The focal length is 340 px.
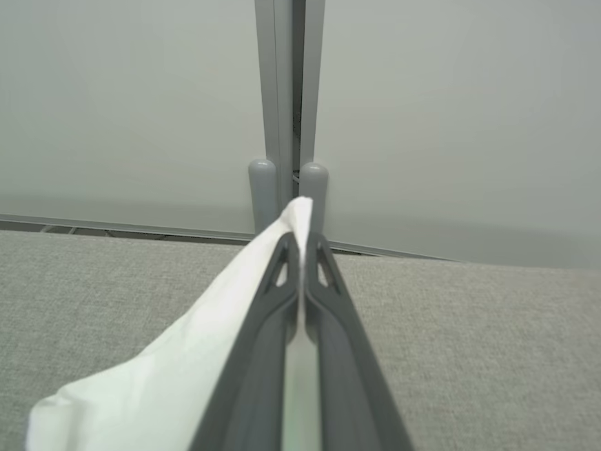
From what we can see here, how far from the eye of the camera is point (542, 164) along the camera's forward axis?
41.1 centimetres

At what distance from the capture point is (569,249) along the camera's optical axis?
50.1 cm

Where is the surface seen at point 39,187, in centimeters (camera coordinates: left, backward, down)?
(41.9, -53.7, -6.0)

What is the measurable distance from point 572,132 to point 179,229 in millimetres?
566

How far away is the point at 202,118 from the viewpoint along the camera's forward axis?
420 mm

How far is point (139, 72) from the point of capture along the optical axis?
384 millimetres

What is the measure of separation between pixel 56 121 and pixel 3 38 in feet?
0.34

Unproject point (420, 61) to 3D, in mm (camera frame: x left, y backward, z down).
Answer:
(-125, -346, -171)

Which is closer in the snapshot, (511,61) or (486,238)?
(511,61)

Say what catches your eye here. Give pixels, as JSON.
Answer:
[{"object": "white sleeve", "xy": [156, 372]}]

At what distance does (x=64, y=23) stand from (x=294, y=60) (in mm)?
248

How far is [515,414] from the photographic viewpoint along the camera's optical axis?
0.498ft

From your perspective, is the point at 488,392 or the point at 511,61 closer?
the point at 488,392

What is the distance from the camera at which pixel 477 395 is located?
0.523ft

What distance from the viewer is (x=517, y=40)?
12.58 inches

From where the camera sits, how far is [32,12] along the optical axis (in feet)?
1.13

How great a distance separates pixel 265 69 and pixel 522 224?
16.32 inches

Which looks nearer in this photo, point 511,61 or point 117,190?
point 511,61
